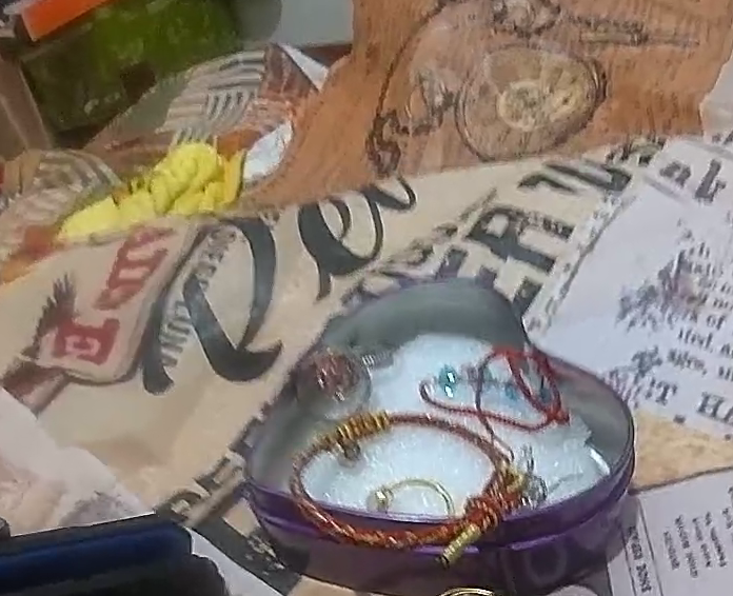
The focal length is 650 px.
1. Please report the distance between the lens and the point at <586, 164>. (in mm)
312 mm from the camera.
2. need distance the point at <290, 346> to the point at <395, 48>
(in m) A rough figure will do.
approx 0.43 m
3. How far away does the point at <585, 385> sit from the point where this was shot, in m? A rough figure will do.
I'd estimate 0.17 m.
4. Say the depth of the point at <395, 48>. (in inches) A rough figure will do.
Around 24 in.
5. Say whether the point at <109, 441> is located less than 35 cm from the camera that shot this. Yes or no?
Yes.
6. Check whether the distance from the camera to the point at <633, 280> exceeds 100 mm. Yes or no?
Yes.
